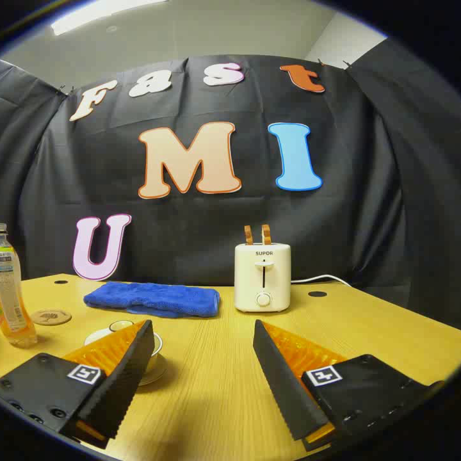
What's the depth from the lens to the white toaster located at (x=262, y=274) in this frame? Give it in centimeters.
41.8 cm
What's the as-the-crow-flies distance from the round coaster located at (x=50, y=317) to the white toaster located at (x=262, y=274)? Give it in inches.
18.7 in
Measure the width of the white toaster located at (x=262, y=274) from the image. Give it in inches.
4.9 in
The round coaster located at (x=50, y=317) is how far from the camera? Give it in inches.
12.1 in
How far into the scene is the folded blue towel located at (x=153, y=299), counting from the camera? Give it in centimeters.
43.0 cm
